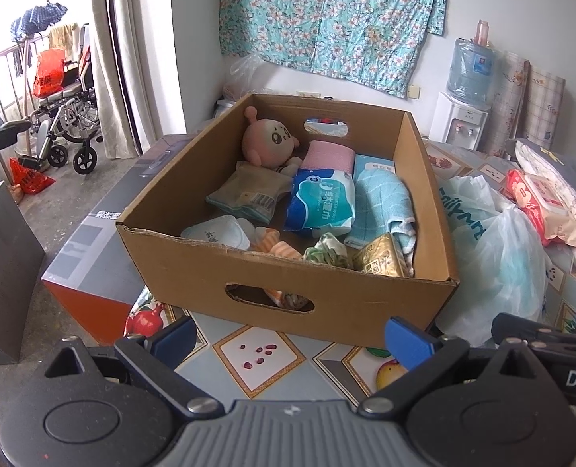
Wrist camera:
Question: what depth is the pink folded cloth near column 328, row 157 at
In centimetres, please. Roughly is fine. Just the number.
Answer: 51

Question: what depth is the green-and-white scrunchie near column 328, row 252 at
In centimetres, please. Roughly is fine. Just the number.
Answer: 31

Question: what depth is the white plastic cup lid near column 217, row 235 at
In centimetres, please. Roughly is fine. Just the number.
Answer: 33

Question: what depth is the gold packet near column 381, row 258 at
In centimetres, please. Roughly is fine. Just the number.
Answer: 31

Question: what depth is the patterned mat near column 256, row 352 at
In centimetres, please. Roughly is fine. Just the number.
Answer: 30

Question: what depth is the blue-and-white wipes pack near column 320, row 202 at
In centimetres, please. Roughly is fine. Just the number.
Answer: 39

